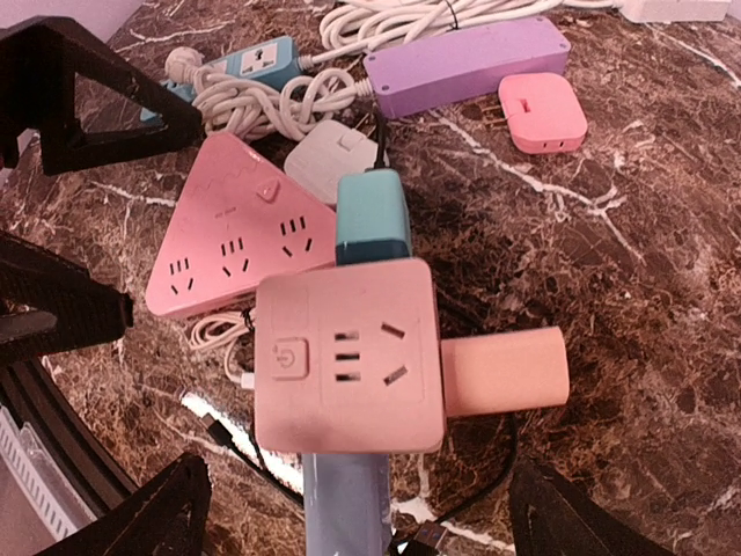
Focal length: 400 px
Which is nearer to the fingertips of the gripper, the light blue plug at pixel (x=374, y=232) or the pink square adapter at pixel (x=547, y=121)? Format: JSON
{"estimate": "light blue plug"}
